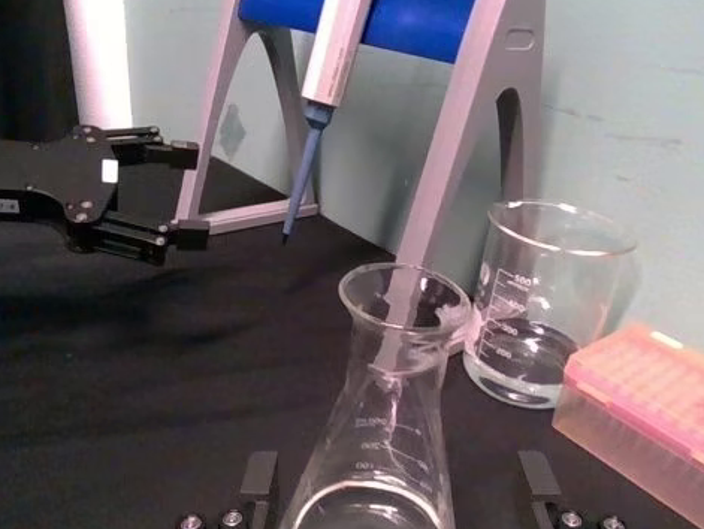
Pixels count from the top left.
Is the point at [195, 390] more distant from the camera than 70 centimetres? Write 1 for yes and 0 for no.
0

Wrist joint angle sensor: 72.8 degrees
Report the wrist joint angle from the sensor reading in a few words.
72.8 degrees

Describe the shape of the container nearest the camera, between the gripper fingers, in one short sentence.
It is cone-shaped, with a wide base, a narrow neck and a flared rim.

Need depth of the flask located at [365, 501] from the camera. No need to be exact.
roughly 22 centimetres

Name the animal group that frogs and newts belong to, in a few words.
Amphibians

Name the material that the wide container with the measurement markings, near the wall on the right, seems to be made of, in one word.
Glass

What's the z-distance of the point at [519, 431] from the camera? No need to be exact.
roughly 37 centimetres

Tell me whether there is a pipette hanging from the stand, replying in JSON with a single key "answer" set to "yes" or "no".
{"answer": "yes"}

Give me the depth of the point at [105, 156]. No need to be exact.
roughly 36 centimetres

